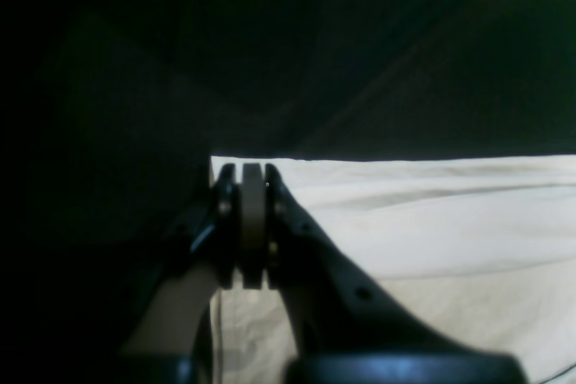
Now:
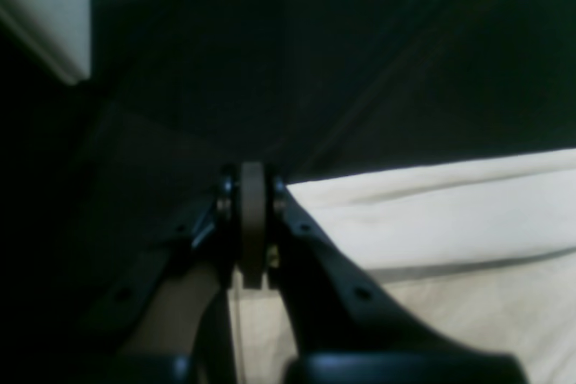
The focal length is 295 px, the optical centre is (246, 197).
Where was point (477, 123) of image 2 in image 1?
[483, 117]
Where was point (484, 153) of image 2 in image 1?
[483, 150]
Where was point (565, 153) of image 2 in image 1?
[549, 161]
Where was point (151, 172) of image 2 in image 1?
[125, 116]
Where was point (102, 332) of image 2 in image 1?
on the gripper
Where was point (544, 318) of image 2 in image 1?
[505, 311]
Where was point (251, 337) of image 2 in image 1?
[231, 319]
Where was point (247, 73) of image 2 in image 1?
[257, 13]
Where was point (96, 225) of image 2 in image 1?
[44, 174]
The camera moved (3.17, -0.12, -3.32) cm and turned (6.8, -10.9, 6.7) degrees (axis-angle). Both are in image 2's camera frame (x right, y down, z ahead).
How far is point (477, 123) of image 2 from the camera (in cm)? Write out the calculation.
Match in image 1: (483, 117)
Lens distortion: small
With the camera's turn undone = (483, 117) rotated by (-6.8, 10.9, -6.7) degrees = (570, 107)
Disparity in x = 570 − 477 = 93 px
Pixels from centre = 570 − 246 = 324 px
Depth = (focal length × move right − pixels from centre × move ahead) ÷ disparity = (295 × 3.17 − 324 × (-3.32)) ÷ 93 = (935.15 − (-1075.68)) ÷ 93 = 2010.83 ÷ 93 = 21.6 cm
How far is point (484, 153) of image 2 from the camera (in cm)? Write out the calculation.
Match in image 1: (483, 150)
Lens distortion: small
With the camera's turn undone = (483, 150) rotated by (-6.8, 10.9, -6.7) degrees = (580, 144)
Disparity in x = 580 − 484 = 96 px
Pixels from centre = 580 − 246 = 334 px
Depth = (focal length × move right − pixels from centre × move ahead) ÷ disparity = (295 × 3.17 − 334 × (-3.32)) ÷ 96 = (935.15 − (-1108.88)) ÷ 96 = 2044.03 ÷ 96 = 21.3 cm
